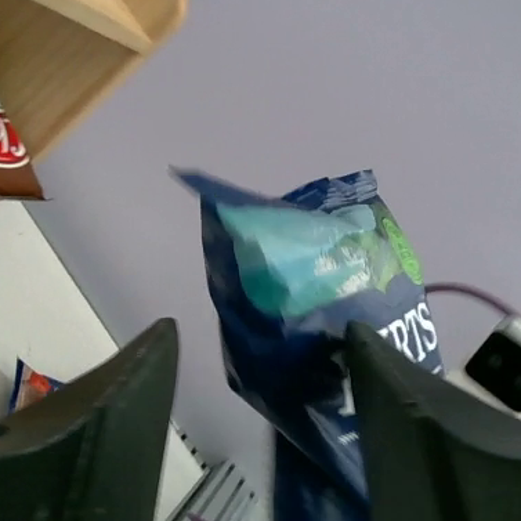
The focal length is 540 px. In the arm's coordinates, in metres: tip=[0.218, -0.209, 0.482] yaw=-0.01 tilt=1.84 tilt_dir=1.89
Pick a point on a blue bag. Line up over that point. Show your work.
Blue bag: at (317, 259)
Spot straight below the gripper: (264, 327)
Error right in the image ≈ -0.006 m (measured parallel to the ground, though from here the point appears right of the landing spot)
Error up in the image ≈ 0.004 m
Image right, in the arm's axes = (cos(yaw), sin(yaw)) = (cos(-0.01), sin(-0.01)) = (1.000, -0.010)
Image up, in the arm's axes = (-sin(yaw), cos(yaw)) = (0.010, 1.000)
Move = error right × image right + error up × image up = -0.006 × (1.000, -0.010) + 0.004 × (0.010, 1.000) = (-0.006, 0.004) m
Goal = tip + move = (0.218, -0.209) + (-0.006, 0.004) = (0.212, -0.205) m
Distance to move = √((-0.006)² + 0.004²) = 0.007 m
Lined up before moving (within 0.02 m)? 0.007 < 0.02, so yes
